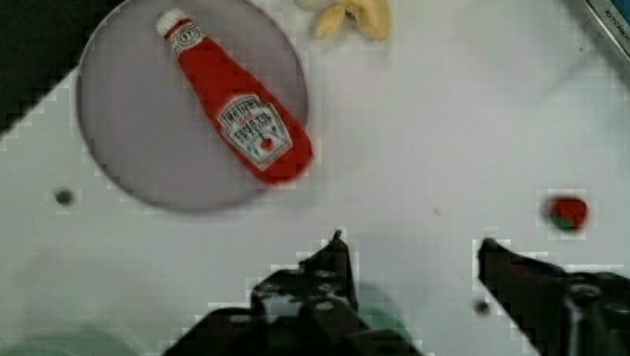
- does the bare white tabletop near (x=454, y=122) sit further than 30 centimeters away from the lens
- yep
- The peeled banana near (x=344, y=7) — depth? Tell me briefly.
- Maybe 48.6 centimeters.
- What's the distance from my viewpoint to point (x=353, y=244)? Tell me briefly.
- About 52.5 centimeters from the camera.
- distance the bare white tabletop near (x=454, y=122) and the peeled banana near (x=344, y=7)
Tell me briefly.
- Around 17.1 centimeters.
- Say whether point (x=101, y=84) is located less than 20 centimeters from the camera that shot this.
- nope
